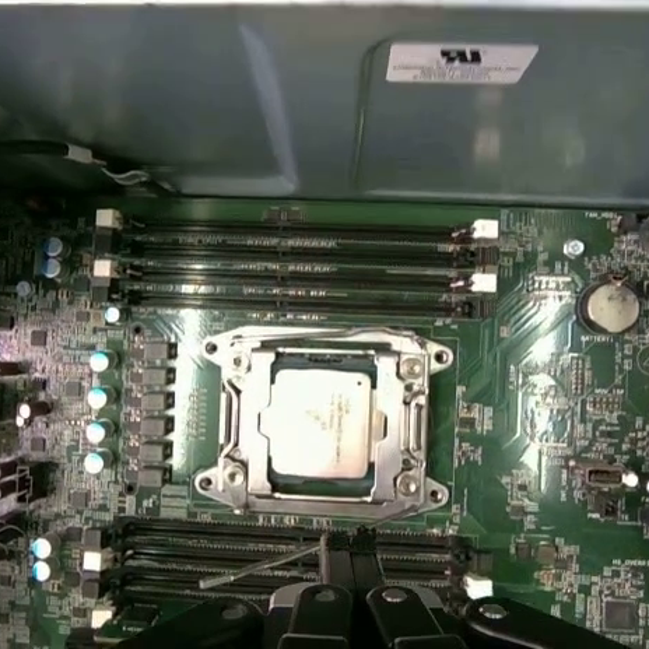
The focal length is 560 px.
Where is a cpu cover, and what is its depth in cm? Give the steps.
Pixel: (414, 423)
Edge pixels: (320, 516), (325, 329)
Apparent size = √((325 − 320)² + (516 − 329)²) = 187 px
Real size ≈ 7.6 cm
Depth = focal length × real size ÷ apparent size = 560 × 7.6 ÷ 187 = 22.8 cm
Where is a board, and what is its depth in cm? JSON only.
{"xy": [533, 396], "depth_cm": 22.3}
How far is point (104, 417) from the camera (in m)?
0.232
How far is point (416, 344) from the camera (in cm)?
22.3
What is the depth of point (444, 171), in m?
0.195
